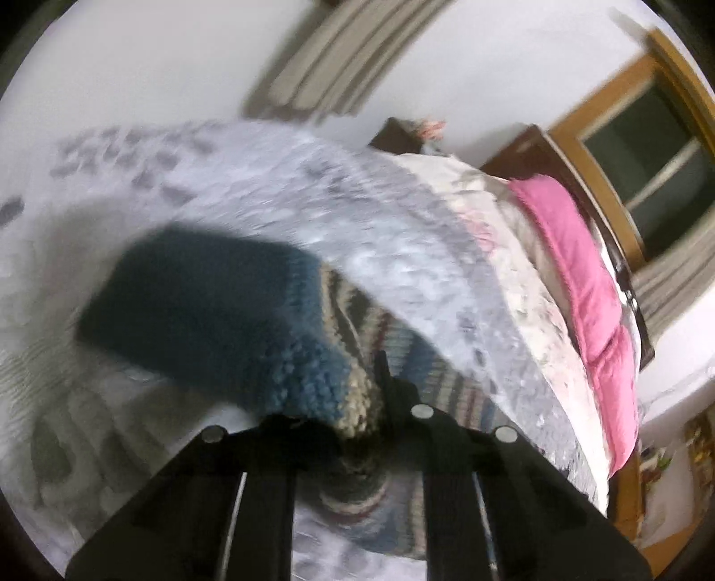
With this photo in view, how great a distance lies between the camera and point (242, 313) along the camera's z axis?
114 mm

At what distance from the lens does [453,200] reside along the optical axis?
1.375ft

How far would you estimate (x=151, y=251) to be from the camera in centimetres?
11.2

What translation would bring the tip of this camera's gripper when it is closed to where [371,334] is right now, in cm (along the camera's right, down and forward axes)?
(0.7, -1.1, 2.7)

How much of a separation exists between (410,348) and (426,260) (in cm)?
10.0

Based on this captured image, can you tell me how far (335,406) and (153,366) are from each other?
8.1cm

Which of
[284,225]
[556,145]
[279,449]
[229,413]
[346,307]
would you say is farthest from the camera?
[556,145]

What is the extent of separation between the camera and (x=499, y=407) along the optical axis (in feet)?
0.90

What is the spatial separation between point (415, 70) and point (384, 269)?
1314mm

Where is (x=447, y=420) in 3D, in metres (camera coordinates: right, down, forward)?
(0.027, 0.038, 0.073)

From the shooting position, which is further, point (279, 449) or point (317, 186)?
point (317, 186)

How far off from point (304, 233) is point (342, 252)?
0.03 metres

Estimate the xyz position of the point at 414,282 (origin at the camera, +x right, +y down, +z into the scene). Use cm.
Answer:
(4.4, -0.9, 21.4)

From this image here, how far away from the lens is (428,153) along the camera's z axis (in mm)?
1234

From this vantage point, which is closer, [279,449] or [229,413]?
[279,449]

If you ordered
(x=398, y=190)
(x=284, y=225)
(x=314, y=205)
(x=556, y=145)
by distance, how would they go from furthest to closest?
1. (x=556, y=145)
2. (x=398, y=190)
3. (x=314, y=205)
4. (x=284, y=225)

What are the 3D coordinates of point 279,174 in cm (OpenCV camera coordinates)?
(-7.1, -10.6, 22.1)

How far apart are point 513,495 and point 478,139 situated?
5.896 feet

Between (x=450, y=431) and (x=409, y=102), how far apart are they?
5.177 feet

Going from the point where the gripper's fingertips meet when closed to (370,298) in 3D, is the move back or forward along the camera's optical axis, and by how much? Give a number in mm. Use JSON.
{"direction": "forward", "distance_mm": 44}

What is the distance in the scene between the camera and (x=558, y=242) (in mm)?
642

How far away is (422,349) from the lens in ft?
0.58

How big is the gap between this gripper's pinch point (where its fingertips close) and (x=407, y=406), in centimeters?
5.3

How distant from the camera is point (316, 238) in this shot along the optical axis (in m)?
0.18

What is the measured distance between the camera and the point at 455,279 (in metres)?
0.27

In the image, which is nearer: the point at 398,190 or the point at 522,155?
the point at 398,190

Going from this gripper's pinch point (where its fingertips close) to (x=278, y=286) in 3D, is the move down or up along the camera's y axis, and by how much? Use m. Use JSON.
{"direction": "up", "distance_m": 0.038}
